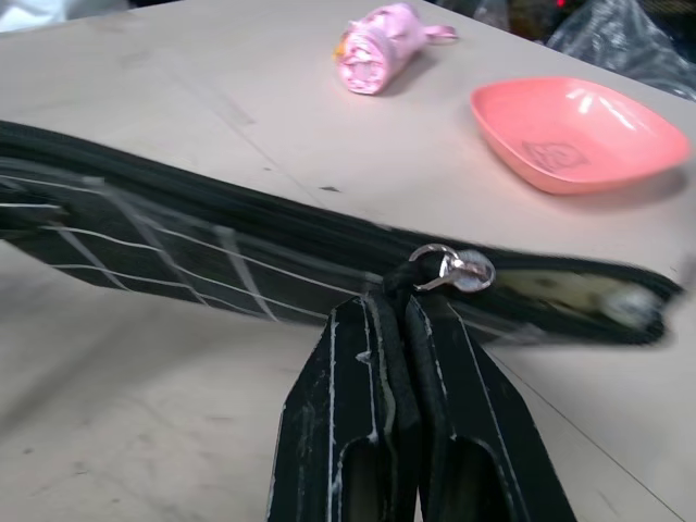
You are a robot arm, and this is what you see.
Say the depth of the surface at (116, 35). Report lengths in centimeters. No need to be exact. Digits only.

49

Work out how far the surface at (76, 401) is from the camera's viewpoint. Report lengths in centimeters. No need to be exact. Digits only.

19

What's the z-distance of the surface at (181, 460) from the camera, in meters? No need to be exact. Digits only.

0.18

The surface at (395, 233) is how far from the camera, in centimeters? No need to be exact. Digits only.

10

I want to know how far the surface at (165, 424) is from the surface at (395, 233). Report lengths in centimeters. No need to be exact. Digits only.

15

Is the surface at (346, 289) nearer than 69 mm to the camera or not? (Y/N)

N

